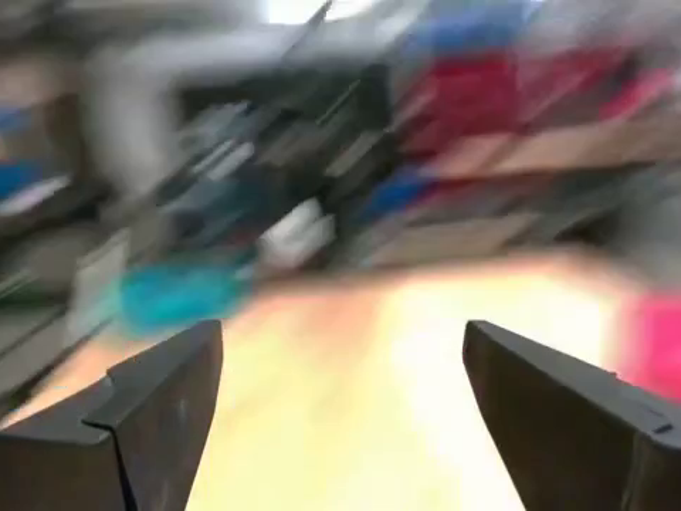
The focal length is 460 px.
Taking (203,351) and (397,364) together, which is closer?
(203,351)

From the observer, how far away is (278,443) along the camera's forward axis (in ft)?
1.32

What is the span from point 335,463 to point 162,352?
1.088 ft

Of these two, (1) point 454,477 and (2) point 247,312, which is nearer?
(1) point 454,477

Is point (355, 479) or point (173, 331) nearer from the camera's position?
point (355, 479)

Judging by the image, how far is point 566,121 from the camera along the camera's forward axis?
1.58 metres

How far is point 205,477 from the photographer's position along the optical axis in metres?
0.36

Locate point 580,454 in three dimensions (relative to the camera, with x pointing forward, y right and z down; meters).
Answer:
(0.073, 0.037, 0.030)

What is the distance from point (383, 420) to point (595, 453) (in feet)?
1.24

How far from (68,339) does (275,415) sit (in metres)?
0.39

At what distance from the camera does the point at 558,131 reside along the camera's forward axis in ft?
5.23

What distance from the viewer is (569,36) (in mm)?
1521

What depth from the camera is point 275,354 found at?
0.58 meters

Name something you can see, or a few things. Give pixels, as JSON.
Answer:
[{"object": "teal plastic bin", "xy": [176, 295]}]

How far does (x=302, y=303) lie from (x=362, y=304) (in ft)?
0.33

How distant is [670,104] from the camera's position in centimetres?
151.7

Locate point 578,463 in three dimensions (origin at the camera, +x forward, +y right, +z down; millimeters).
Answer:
(73, 37, 32)

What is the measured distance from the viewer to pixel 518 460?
0.09 m
